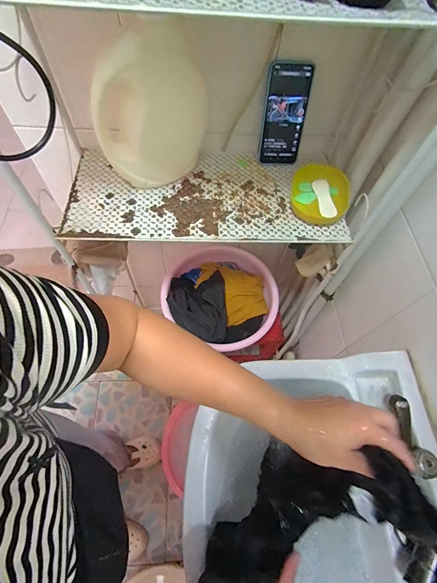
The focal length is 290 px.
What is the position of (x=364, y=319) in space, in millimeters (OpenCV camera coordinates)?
(345, 66, 697)

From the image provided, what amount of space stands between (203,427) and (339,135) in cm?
64.0

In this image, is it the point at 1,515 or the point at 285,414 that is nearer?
the point at 1,515

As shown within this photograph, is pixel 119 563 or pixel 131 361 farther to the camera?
pixel 119 563

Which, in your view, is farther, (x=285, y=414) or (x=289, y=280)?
(x=289, y=280)

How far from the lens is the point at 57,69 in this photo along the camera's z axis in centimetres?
51.4

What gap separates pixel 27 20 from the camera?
17.07 inches

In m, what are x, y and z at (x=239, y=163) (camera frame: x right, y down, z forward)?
(0.044, -0.272, 0.630)

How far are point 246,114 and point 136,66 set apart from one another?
0.863 feet

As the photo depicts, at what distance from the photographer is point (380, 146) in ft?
1.681

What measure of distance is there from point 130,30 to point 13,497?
0.507 m

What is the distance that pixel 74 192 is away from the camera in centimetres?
55.9

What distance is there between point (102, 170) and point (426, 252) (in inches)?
24.67

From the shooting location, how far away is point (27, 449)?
0.564ft

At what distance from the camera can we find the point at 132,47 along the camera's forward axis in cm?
39.1

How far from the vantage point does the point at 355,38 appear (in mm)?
489

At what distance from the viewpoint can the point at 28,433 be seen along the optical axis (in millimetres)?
168

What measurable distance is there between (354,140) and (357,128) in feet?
0.074

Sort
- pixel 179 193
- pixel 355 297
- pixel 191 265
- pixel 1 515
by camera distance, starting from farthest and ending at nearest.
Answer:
1. pixel 191 265
2. pixel 355 297
3. pixel 179 193
4. pixel 1 515

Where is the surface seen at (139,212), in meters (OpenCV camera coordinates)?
(-0.148, -0.148, 0.550)

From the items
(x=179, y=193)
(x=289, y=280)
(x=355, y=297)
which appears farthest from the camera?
(x=289, y=280)

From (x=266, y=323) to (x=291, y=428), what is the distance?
55.0 centimetres

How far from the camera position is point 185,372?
0.312 metres
